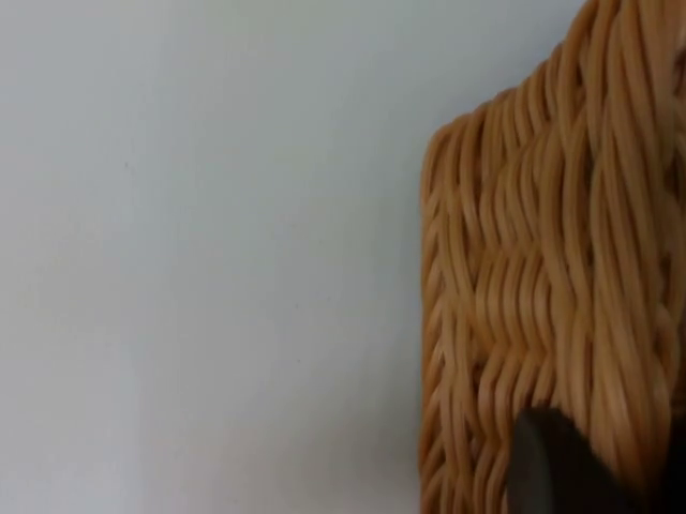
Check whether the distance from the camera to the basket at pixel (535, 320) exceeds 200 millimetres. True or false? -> false
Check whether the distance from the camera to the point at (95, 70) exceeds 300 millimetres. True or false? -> false
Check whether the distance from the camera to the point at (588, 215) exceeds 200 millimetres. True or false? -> false
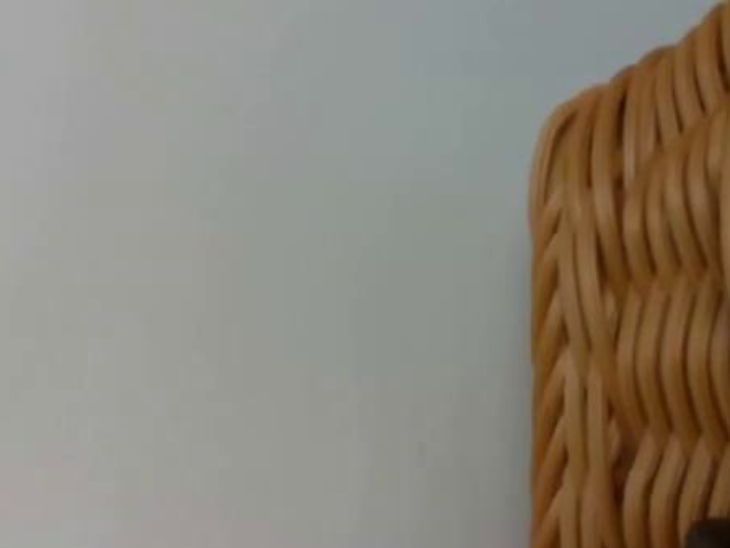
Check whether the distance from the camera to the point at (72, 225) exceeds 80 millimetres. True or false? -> true
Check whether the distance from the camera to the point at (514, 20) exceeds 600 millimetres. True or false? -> false
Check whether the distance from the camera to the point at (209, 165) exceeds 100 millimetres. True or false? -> true
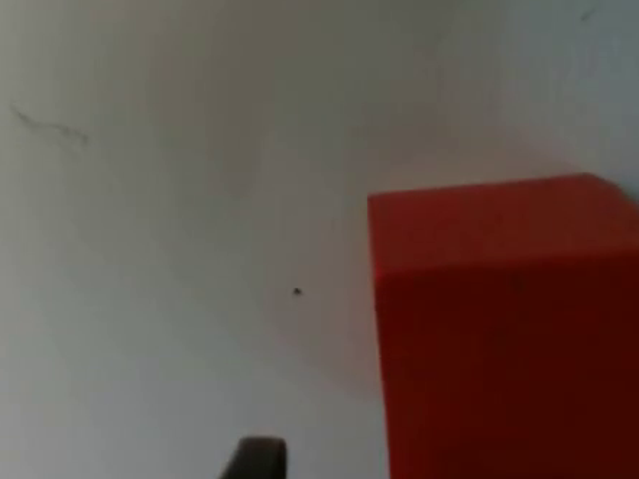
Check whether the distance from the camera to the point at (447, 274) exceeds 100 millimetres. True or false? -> true
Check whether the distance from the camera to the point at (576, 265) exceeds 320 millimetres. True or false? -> false
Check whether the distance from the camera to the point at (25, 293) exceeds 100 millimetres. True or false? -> true
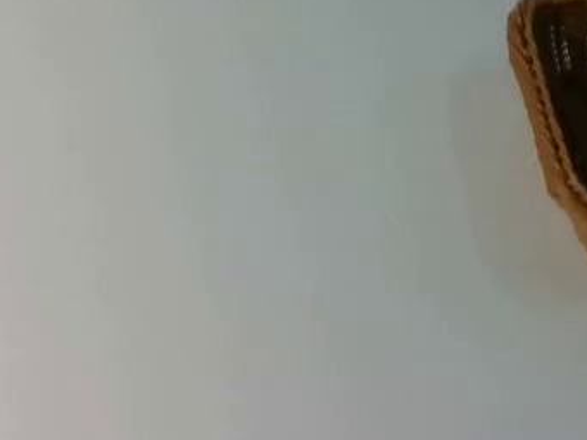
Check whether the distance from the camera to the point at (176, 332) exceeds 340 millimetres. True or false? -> true
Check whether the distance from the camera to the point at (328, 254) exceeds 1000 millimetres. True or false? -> false
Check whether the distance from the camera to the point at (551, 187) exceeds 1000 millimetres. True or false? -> false
